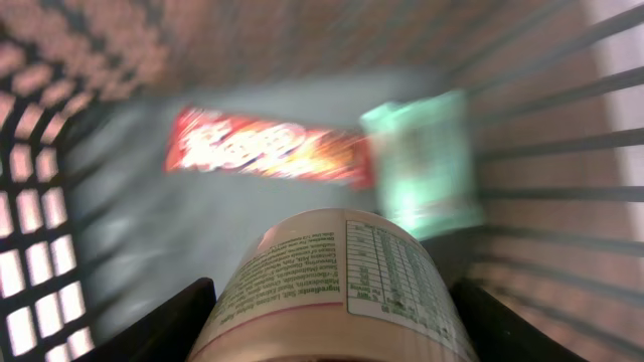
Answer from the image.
- camera to pixel (x=622, y=308) distance pls
Give it in meters. Roughly is fine.
- About 0.21 meters
- In terms of distance from the camera, does pixel (x=16, y=27) exceed pixel (x=516, y=33)?
- No
- Quick one: depth of pixel (x=377, y=140)? Give it in meters. Roughly is fine.
- About 0.31 meters
